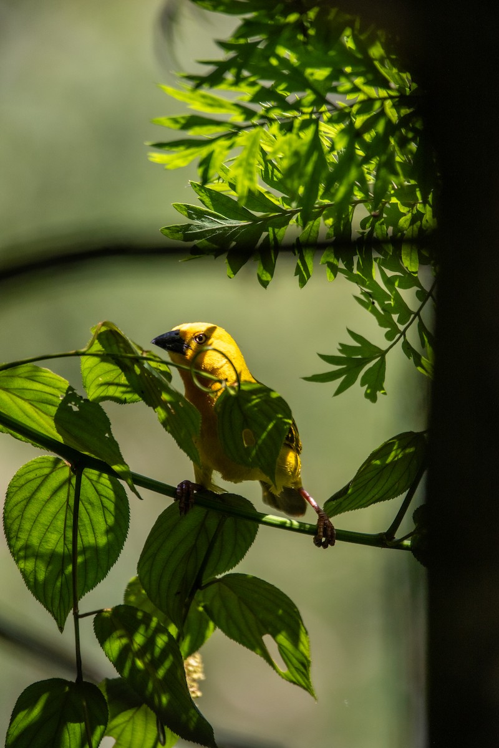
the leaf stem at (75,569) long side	106 mm
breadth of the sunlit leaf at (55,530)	63 mm
